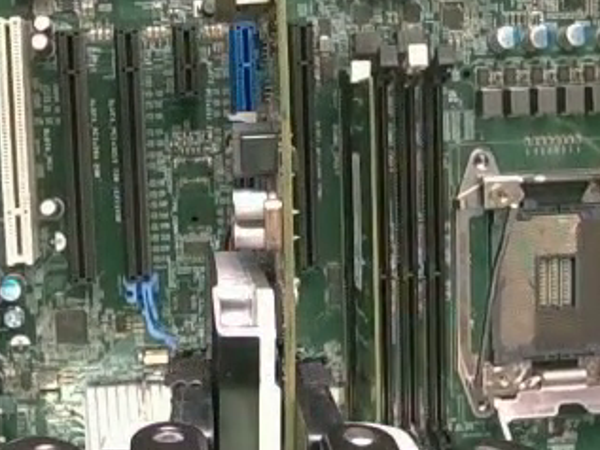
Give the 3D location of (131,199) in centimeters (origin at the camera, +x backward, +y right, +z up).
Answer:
(-26.2, -6.0, 0.9)

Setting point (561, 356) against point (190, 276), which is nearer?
point (190, 276)

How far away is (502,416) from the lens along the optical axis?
29.2 cm

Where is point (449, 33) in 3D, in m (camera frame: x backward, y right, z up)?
(-0.280, 0.055, 0.071)

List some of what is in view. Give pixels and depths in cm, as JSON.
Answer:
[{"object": "gpu", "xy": [245, 375], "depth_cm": 13.5}, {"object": "motherboard", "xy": [152, 169], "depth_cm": 26.9}, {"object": "processor socket", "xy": [559, 280], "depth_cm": 30.1}]

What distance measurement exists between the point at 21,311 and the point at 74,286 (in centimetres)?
2.1

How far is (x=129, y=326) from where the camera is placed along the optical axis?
27.6 cm

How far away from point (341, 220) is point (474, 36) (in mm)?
84

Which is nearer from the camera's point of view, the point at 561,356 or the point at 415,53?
the point at 415,53

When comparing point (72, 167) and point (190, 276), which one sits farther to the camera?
point (190, 276)

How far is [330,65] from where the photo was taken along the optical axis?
273mm

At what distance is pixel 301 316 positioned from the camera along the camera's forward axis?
0.940 ft

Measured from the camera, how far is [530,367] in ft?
0.997

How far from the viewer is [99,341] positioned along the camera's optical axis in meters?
0.275

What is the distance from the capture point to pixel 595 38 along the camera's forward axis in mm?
289

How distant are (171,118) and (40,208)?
5.8 cm

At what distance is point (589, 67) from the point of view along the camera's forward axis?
29.0cm

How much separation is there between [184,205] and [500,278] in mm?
123
